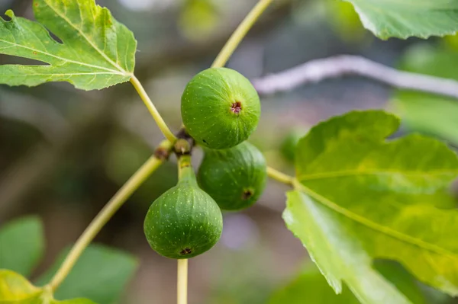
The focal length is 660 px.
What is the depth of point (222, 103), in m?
0.284
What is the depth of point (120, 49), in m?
0.315
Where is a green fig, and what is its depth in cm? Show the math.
Position in the image: (183, 219)
Edges: (171, 257), (188, 156)
Size in pixels = √((188 - 171)² + (257 - 156)²) = 102 px
Physical size ≈ 4.4 cm
Depth = focal length · physical size / size in pixels = 660 · 4.4 / 102 = 28.5 cm
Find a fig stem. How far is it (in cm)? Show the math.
Position in the image: (105, 216)
Edges: (47, 286), (168, 142)
Size in pixels = √((168 - 47)² + (286 - 142)²) = 188 px
Physical size ≈ 9.3 cm
Depth = focal length · physical size / size in pixels = 660 · 9.3 / 188 = 32.6 cm
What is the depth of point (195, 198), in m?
0.284
